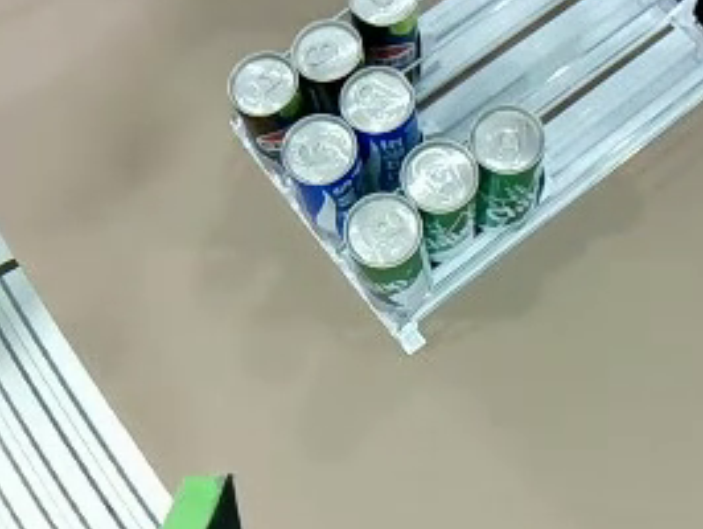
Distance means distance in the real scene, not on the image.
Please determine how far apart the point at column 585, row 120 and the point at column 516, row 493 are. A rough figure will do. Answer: Looks like 12 inches.
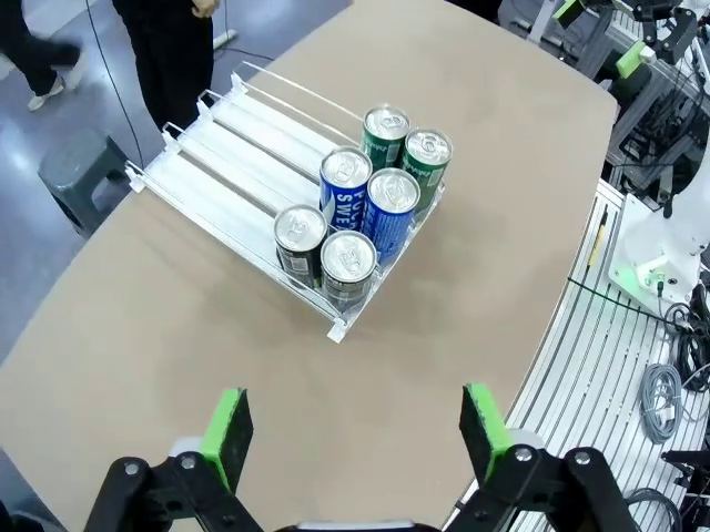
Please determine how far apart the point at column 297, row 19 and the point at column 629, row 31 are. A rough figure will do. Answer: Looks like 70 inches.
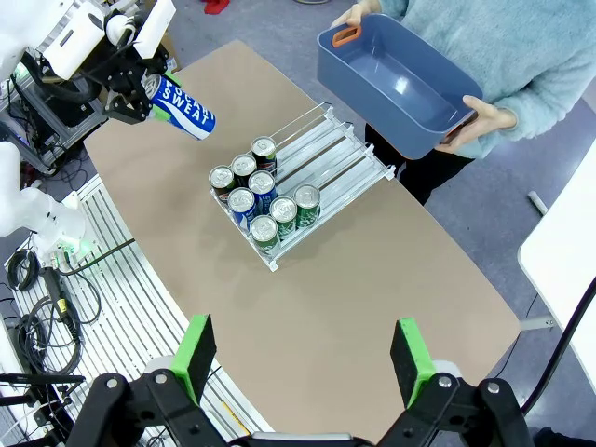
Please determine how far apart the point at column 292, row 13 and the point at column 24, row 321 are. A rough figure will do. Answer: Looks like 100 inches.
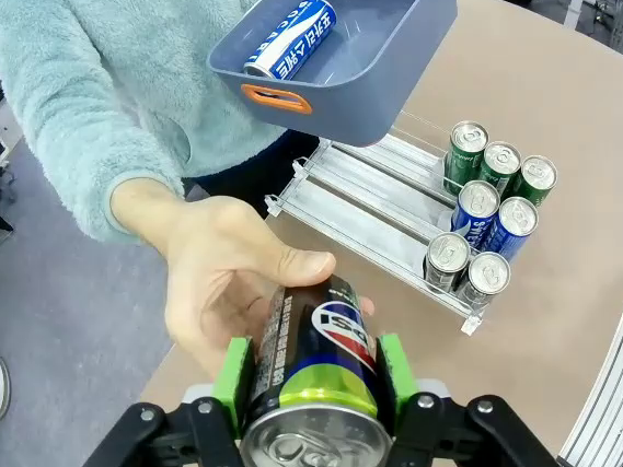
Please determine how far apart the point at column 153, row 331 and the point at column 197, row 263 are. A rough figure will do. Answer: Looks like 61 inches.
